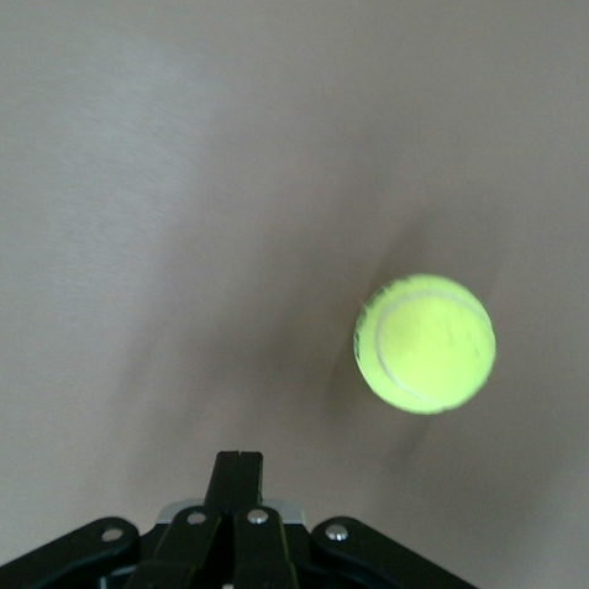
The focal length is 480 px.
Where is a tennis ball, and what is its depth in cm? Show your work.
Location: (424, 343)
Edges: (386, 287), (464, 403)
Apparent size = √((464 − 386)² + (403 − 287)²) = 140 px
Real size ≈ 6.1 cm
Distance from the camera = focal length × real size / apparent size = 480 × 6.1 / 140 = 20.9 cm
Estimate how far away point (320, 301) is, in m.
0.246
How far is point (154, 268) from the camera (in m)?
0.232
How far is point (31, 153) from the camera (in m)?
0.217
